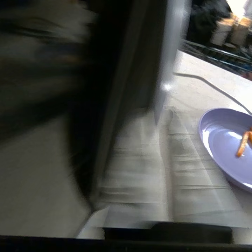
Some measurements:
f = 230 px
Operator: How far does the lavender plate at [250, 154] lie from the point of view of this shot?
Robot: approximately 41.7 cm
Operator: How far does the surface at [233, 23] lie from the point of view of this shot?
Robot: approximately 99.7 cm
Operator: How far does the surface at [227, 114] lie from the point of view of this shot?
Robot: approximately 44.9 cm
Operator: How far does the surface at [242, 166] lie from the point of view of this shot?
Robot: approximately 38.8 cm
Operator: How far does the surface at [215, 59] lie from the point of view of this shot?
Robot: approximately 103.7 cm
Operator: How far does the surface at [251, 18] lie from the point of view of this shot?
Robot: approximately 101.2 cm
